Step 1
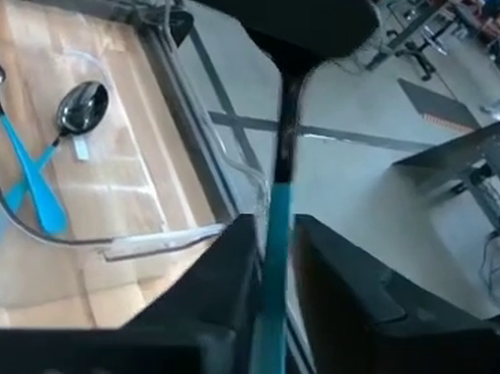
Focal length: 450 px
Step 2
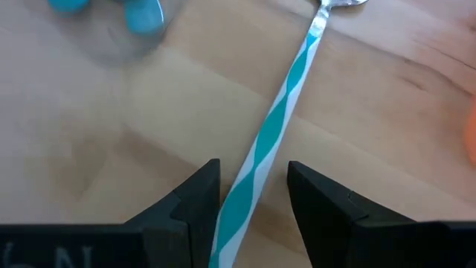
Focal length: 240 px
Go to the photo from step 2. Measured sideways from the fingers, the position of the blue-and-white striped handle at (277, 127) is 0.3 inches right.
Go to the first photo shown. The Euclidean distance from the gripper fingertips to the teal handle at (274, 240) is 0.6 inches.
